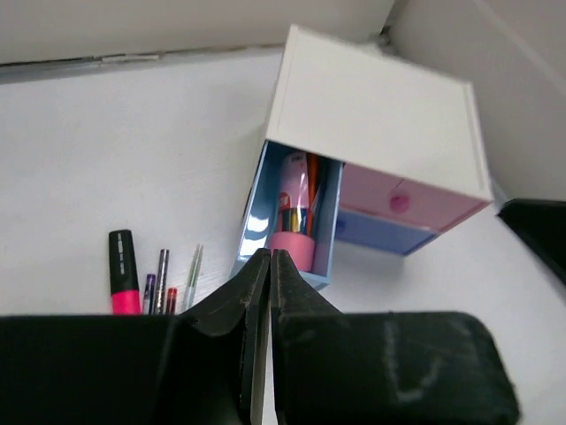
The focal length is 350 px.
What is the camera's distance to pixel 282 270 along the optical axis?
0.11m

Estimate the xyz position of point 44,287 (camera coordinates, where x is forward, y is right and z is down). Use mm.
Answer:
(349, -245, 71)

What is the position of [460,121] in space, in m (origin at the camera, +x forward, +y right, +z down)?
(0.381, 0.194, -0.106)

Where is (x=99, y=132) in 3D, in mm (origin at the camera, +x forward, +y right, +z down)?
(446, -242, -110)

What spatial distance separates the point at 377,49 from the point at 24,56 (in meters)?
0.61

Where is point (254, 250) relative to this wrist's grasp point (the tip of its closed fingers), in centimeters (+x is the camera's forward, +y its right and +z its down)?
(17.7, -2.4, 1.5)

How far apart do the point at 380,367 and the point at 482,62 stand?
70.2cm

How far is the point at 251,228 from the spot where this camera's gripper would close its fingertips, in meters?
0.19

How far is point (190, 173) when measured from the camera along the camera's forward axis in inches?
17.76

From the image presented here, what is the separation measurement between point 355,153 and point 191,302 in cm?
23.2

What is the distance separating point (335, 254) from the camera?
44.9 cm

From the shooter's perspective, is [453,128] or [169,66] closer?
[453,128]

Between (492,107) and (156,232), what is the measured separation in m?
0.58

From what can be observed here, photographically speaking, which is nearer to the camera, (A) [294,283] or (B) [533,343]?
(A) [294,283]

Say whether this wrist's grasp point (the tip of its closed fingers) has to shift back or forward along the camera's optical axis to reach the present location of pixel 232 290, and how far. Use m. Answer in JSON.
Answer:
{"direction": "back", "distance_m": 0.054}

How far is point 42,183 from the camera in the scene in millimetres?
397

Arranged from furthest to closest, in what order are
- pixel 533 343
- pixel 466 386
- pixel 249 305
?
1. pixel 533 343
2. pixel 249 305
3. pixel 466 386

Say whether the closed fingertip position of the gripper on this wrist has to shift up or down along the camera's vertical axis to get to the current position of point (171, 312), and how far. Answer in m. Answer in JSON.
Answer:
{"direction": "down", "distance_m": 0.084}

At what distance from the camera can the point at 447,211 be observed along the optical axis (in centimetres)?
36.6

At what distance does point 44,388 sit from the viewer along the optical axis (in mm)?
30

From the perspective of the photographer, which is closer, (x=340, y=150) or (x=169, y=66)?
(x=340, y=150)

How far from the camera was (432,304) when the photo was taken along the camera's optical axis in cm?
45.2

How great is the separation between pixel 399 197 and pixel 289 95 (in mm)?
150

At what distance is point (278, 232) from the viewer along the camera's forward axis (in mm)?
319

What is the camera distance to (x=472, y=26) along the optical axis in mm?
584

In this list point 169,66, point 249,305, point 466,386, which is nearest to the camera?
point 466,386

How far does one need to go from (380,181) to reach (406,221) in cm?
8.3
